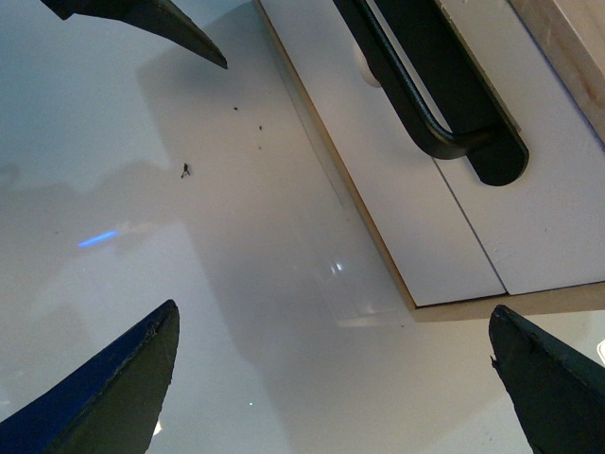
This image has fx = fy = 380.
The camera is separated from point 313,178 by 32.4 cm.
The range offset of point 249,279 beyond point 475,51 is 13.1 cm.
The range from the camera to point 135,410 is 8.0 cm.
